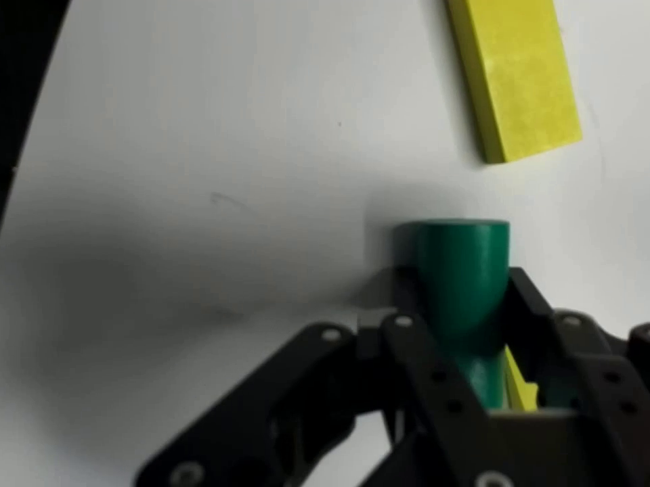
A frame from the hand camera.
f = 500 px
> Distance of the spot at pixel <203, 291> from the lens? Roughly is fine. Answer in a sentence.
The distance between the lens and the spot at pixel <203, 291> is 173 mm.
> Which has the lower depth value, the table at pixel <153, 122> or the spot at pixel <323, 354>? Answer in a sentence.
Looking at the table at pixel <153, 122> and the spot at pixel <323, 354>, the camera sits closer to the spot at pixel <323, 354>.
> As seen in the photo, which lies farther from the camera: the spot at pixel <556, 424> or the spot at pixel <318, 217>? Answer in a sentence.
Of the spot at pixel <556, 424> and the spot at pixel <318, 217>, the one sitting further away is the spot at pixel <318, 217>.
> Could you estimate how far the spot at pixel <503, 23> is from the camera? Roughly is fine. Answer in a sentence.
The picture puts the spot at pixel <503, 23> at a depth of 156 mm.
